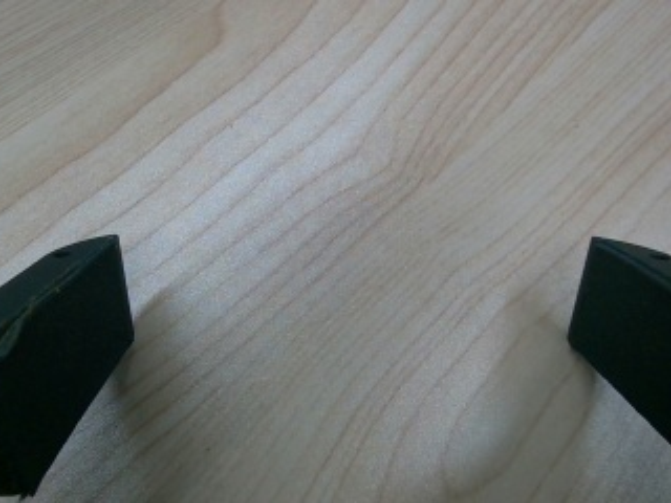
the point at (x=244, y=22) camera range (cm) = 17.4
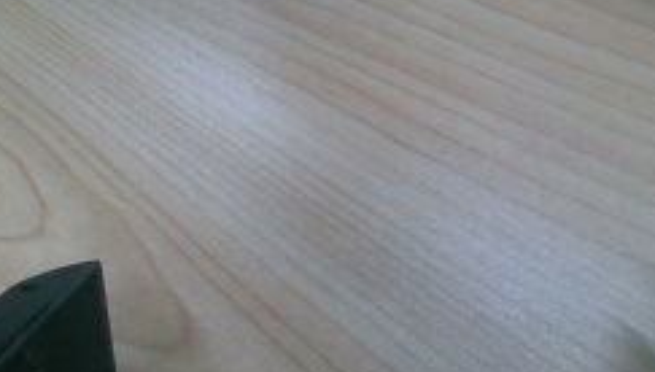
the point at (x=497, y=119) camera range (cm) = 18.8
